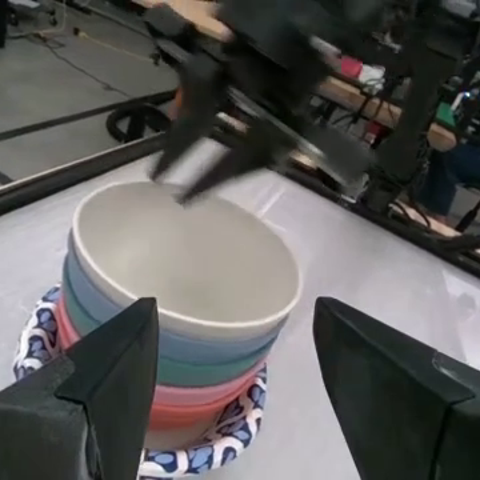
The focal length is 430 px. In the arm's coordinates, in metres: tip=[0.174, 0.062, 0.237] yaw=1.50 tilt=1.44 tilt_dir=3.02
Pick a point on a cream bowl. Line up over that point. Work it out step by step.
Cream bowl: at (182, 262)
Spot straight below the gripper: below the image
Gap right in the image ≈ 0.009 m
Gap up in the image ≈ 0.179 m
Image right, in the arm's axes = (cos(yaw), sin(yaw)) = (cos(1.50), sin(1.50)) = (0.071, 0.997)
Image up, in the arm's axes = (-sin(yaw), cos(yaw)) = (-0.997, 0.071)
Move = gap right * image right + gap up * image up = 0.009 * (0.071, 0.997) + 0.179 * (-0.997, 0.071) = (-0.178, 0.022) m
Target = tip + move = (0.174, 0.062) + (-0.178, 0.022) = (-0.004, 0.084) m
Length of the move = sqrt((-0.178)^2 + 0.022^2) = 0.179 m
Lined up already (within 0.02 m)? 0.179 >= 0.02, so no
